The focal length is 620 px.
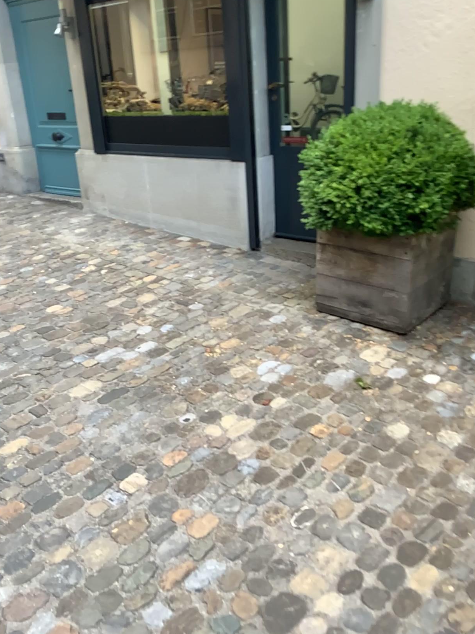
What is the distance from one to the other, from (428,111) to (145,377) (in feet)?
6.37

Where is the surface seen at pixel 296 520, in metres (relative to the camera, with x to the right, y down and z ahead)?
(0.20, 0.68, 2.06)

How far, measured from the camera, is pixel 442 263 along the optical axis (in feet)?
11.4

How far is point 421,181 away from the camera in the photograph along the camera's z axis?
2.94 metres

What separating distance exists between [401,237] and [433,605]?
1839 millimetres

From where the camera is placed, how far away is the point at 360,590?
1.80 meters

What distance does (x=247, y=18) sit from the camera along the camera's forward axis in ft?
13.8

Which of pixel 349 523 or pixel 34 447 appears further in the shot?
pixel 34 447

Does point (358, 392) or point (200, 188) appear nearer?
point (358, 392)

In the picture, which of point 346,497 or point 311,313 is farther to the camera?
point 311,313

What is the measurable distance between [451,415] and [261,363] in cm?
93

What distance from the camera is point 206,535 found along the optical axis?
2.02m

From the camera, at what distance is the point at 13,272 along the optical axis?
4.35 metres

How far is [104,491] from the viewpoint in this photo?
2224 mm

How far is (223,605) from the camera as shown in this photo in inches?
69.6

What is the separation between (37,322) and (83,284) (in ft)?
1.97

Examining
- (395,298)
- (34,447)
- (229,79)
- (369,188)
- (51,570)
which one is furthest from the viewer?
(229,79)

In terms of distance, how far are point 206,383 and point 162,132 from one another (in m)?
2.79

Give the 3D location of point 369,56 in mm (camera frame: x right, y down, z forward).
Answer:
(777, -1530, 3613)

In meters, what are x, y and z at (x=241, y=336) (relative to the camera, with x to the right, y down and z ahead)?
(0.02, 0.11, 3.33)

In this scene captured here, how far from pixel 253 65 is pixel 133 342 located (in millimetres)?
2227

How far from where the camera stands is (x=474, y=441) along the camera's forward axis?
2.43 metres

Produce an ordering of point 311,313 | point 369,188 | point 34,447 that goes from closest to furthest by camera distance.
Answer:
point 34,447 < point 369,188 < point 311,313
